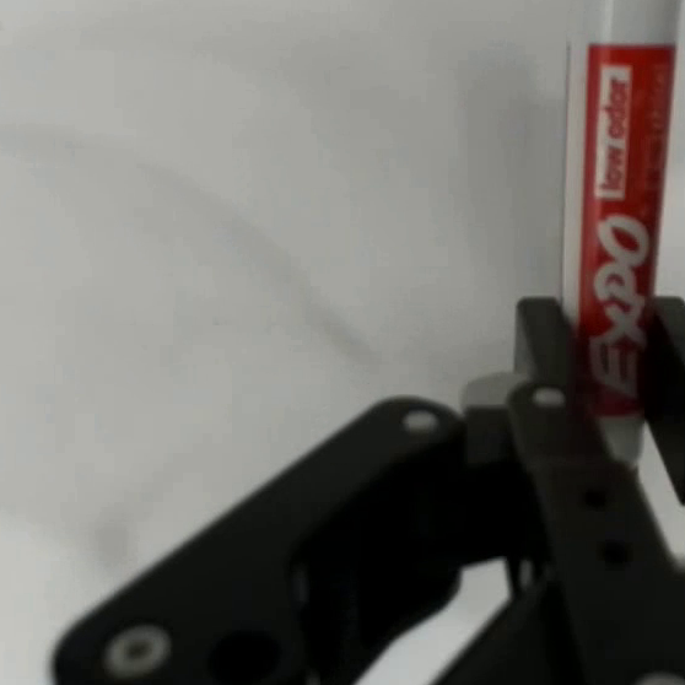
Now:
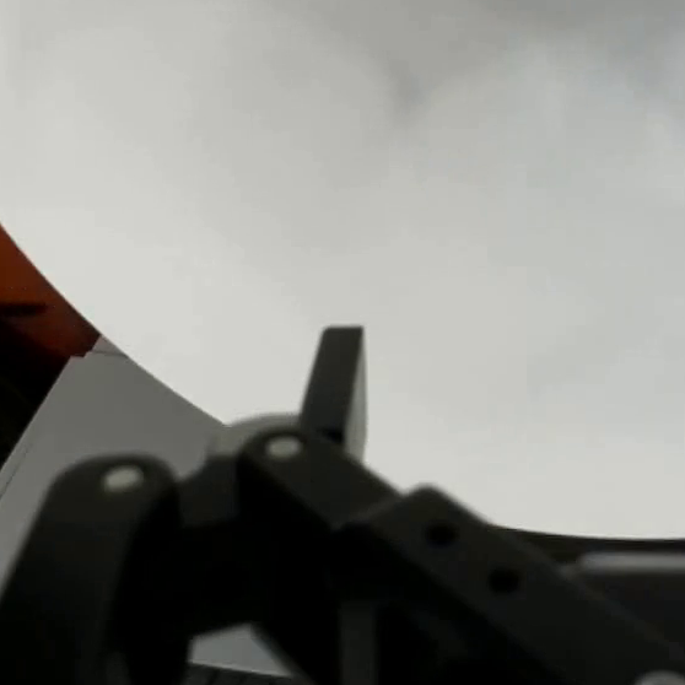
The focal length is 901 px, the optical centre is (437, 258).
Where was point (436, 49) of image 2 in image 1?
[544, 78]
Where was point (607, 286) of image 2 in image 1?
out of view
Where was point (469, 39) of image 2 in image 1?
hidden
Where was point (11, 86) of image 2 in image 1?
out of view
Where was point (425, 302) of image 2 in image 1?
hidden
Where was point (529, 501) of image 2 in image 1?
out of view
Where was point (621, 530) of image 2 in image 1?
out of view
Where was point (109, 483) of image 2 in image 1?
on the gripper
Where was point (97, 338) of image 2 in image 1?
out of view
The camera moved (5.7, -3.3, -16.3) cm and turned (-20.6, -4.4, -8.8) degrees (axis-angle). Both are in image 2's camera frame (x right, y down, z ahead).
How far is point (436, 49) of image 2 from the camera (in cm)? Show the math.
Same point in image 1: (544, 78)
Lens distortion: small
Corrected for the turn = (544, 78) rotated by (20.6, 4.4, 8.8) degrees = (696, -278)
Shift in y = -278 - 49 = -327 px
Pixels from centre = -278 - 258 = -536 px
Depth = (focal length * move down - pixels from centre * move ahead) / shift = (901 * (-3.3) - (-536) * (-16.3)) / (-327) = (-2973.3 - 8736.8) / (-327) = -11710.1 / (-327) = 35.8 cm
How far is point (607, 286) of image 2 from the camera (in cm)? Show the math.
Same point in image 1: out of view, so can't triangulate
Estimated depth: about 42.6 cm
